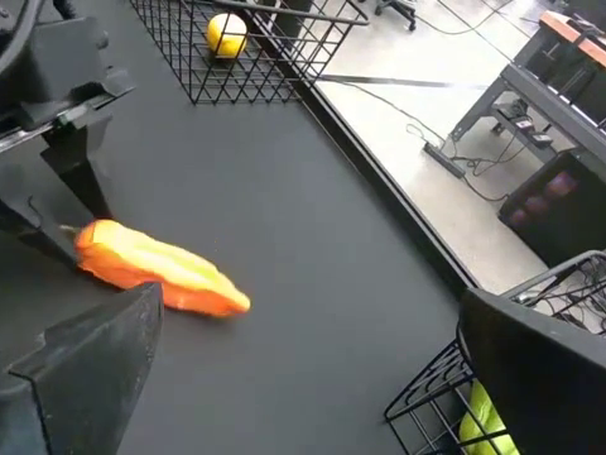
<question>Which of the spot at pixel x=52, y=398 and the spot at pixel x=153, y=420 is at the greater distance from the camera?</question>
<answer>spot at pixel x=153, y=420</answer>
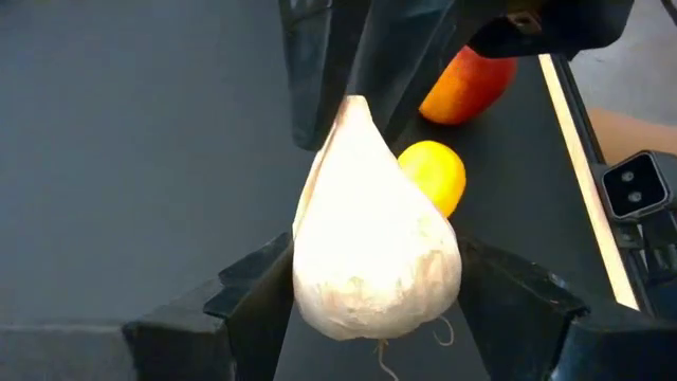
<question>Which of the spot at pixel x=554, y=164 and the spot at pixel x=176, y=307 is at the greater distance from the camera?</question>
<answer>spot at pixel x=554, y=164</answer>
